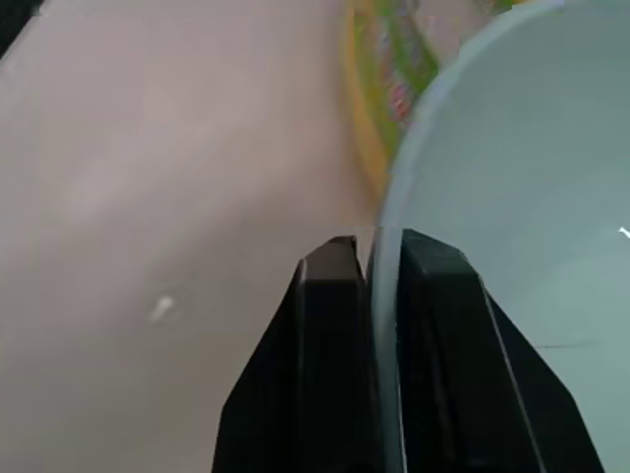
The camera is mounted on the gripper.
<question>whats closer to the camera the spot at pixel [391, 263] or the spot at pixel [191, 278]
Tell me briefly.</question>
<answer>the spot at pixel [391, 263]</answer>
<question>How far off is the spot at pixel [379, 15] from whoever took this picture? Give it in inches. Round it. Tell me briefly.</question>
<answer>Roughly 10 in from the viewpoint.</answer>
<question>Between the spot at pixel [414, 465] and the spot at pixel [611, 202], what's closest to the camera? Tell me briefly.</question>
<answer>Should be the spot at pixel [414, 465].</answer>
